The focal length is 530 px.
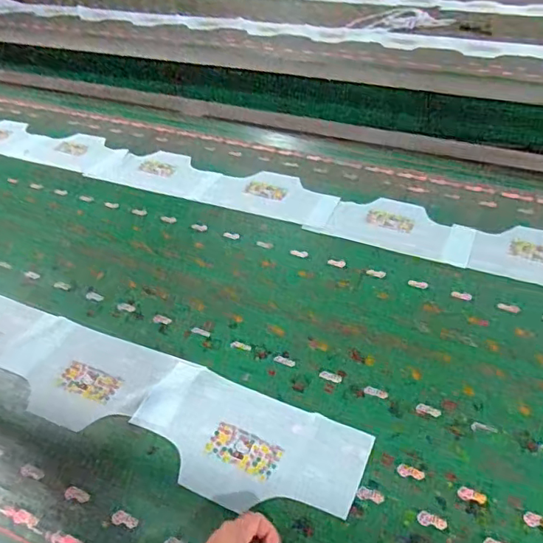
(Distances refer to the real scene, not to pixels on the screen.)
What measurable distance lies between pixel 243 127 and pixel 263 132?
0.070 metres

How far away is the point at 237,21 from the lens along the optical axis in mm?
2068

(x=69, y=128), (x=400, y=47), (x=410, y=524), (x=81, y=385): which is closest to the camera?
(x=410, y=524)

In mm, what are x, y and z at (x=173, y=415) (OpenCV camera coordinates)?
(-142, 210, 765)

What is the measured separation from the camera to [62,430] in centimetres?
74.6

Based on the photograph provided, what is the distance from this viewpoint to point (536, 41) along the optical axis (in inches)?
72.14

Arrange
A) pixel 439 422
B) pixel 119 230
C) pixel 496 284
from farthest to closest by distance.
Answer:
pixel 119 230 → pixel 496 284 → pixel 439 422

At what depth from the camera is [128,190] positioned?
1.215 m

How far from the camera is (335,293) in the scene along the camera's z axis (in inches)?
36.55

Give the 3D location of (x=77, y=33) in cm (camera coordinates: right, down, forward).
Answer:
(-83.8, -103.0, 227.7)

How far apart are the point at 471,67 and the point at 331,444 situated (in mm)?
1498

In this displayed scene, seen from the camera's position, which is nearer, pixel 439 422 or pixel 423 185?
pixel 439 422

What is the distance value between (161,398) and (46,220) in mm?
548

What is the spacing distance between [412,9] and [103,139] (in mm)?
1360

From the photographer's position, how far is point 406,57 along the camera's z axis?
6.124ft

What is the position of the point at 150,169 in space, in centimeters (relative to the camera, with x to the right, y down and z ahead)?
(-29.6, -24.9, 128.2)

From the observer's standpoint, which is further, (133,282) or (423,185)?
(423,185)

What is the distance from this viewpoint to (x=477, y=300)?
2.946ft

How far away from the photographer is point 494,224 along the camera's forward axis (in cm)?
104.5

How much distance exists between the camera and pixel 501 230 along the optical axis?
3.383 feet

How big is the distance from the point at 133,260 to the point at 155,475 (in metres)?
0.449

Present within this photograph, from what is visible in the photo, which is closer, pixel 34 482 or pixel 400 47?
pixel 34 482

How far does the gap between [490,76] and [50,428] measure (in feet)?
5.442
